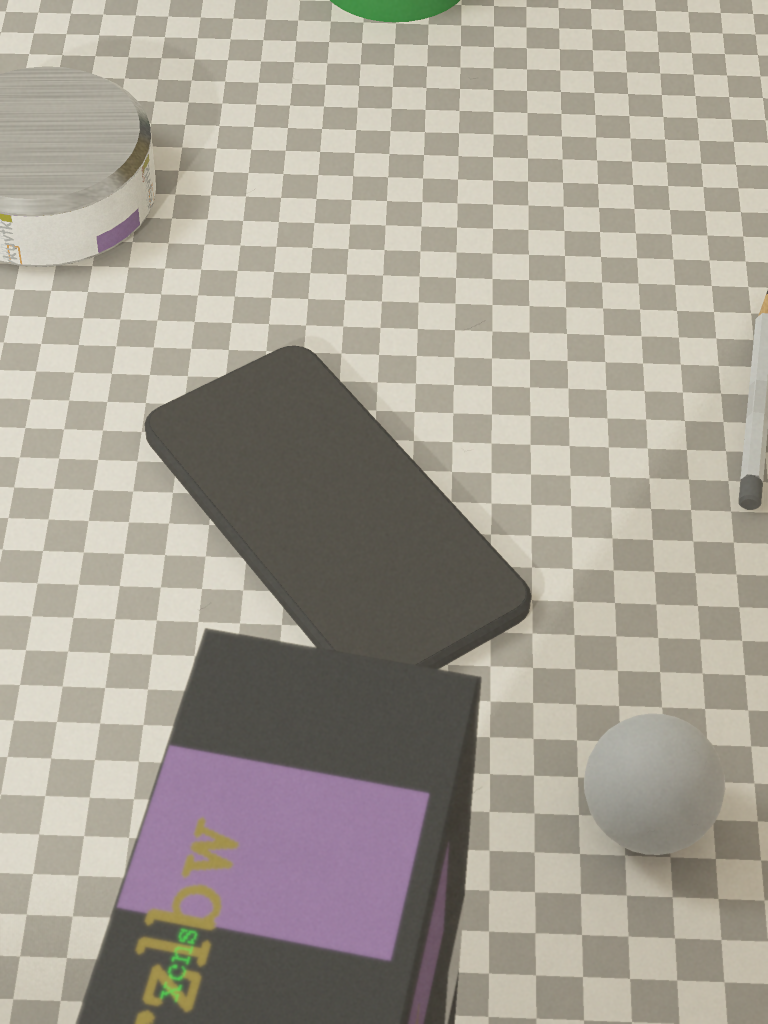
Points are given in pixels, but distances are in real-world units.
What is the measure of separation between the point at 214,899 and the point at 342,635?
0.997ft

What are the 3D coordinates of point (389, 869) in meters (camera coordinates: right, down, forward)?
(0.001, 0.069, 0.417)

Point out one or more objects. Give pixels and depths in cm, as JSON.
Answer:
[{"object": "phone", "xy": [336, 514], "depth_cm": 74.7}]

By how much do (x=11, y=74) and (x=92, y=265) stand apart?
0.283 feet

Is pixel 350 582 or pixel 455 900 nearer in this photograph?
pixel 455 900

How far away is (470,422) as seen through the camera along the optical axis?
2.577ft

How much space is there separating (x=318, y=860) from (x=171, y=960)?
35mm

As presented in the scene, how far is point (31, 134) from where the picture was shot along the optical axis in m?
0.830

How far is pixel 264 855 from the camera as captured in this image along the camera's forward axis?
0.419 meters

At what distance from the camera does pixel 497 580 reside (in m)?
0.729

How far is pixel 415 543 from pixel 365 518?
0.80 inches

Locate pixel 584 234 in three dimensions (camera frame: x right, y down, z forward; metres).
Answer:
(0.078, -0.109, 0.849)

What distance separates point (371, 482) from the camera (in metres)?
0.756

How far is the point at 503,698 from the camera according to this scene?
709 millimetres

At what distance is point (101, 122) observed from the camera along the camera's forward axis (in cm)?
83.5

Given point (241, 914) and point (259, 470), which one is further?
point (259, 470)

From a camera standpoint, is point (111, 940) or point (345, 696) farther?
point (345, 696)

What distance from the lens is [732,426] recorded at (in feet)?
2.577
